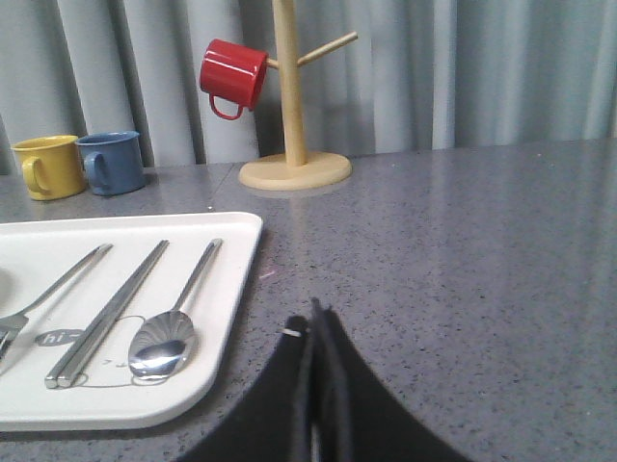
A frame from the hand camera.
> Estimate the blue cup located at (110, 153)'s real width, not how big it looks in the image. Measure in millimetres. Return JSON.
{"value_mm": 72}
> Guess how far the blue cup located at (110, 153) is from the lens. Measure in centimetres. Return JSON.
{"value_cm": 57}
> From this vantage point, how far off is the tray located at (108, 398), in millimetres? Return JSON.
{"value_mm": 248}
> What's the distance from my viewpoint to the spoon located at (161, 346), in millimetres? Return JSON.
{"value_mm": 275}
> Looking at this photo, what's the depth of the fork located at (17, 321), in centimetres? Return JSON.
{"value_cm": 30}
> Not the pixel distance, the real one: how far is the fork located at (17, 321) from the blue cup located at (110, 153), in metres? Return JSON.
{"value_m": 0.32}
